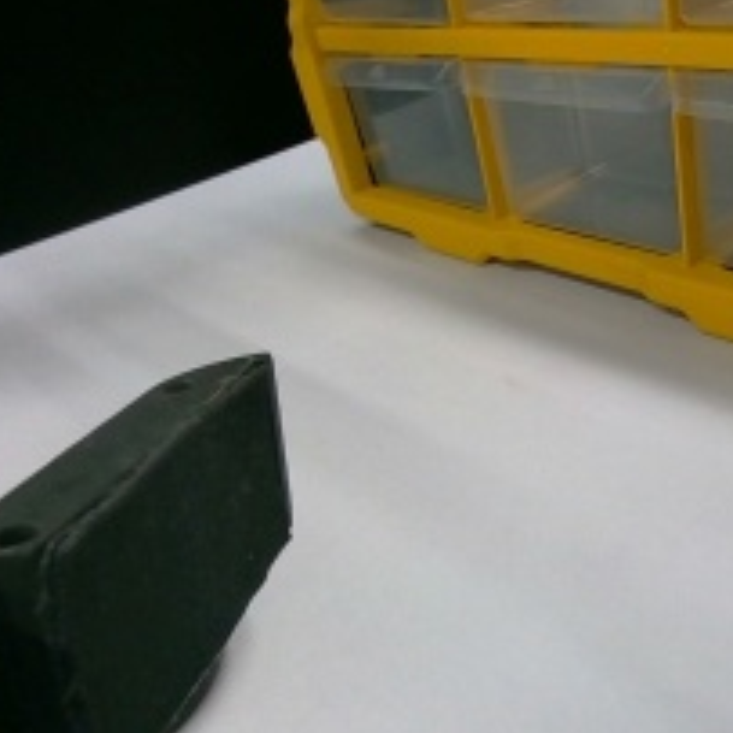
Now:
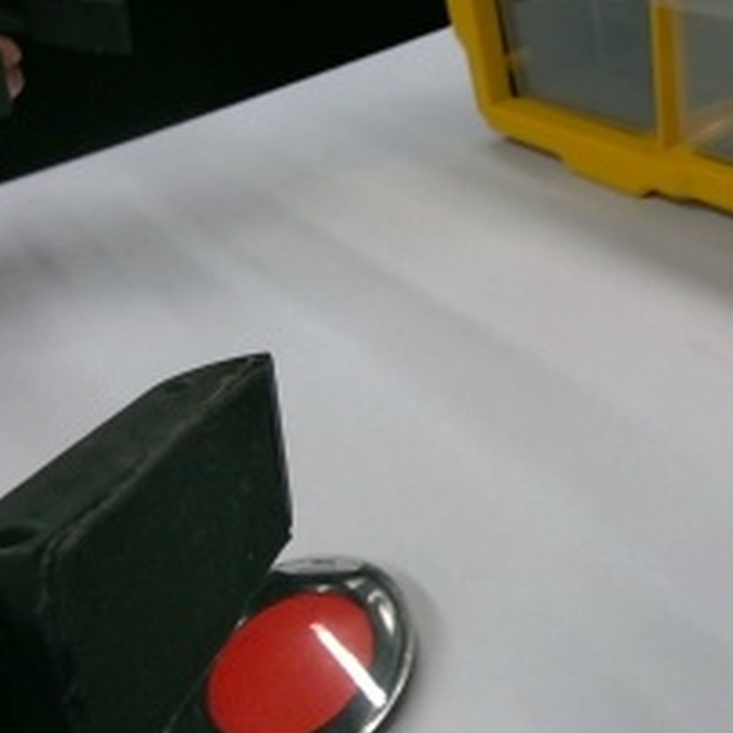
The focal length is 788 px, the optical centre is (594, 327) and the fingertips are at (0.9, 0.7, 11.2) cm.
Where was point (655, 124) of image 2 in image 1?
[485, 198]
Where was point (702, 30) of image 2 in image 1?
[516, 115]
